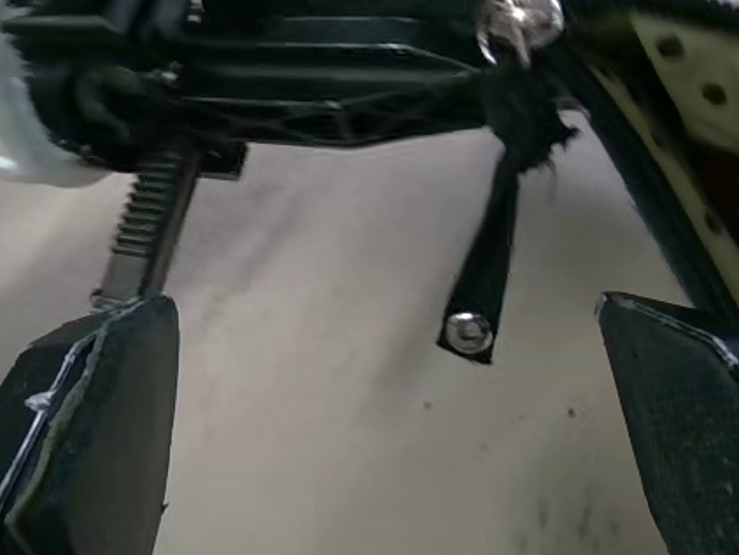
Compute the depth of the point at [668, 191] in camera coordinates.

about 10.8 cm

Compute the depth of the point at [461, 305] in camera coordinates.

about 12.3 cm

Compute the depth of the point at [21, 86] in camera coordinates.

about 12.3 cm

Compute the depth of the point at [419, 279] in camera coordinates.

about 20.6 cm

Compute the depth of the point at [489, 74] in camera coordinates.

about 11.5 cm

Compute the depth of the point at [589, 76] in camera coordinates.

about 11.0 cm

